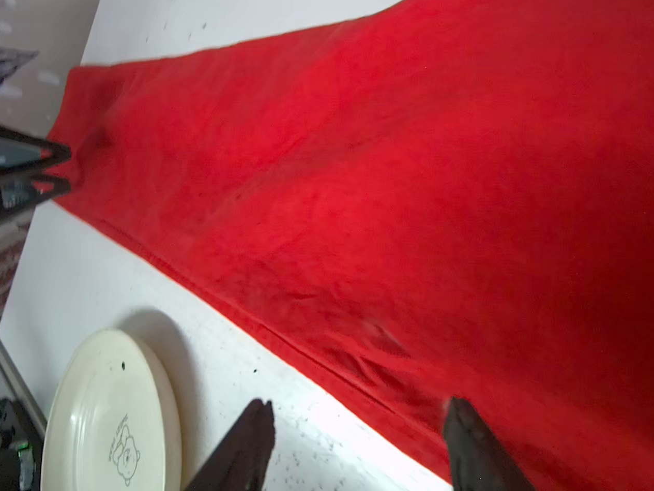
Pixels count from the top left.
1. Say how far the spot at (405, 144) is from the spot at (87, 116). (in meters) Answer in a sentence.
The straight-line distance between the spot at (405, 144) and the spot at (87, 116) is 0.503m.
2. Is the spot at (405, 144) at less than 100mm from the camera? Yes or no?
No.
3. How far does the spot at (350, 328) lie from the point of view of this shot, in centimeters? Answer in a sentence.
In camera coordinates, the spot at (350, 328) has a depth of 19.3cm.
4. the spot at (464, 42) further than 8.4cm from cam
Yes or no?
Yes.
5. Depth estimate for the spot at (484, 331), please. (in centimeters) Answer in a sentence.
The camera is separated from the spot at (484, 331) by 15.2cm.
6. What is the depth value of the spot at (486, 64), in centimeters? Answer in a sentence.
The spot at (486, 64) is at a depth of 16.0cm.
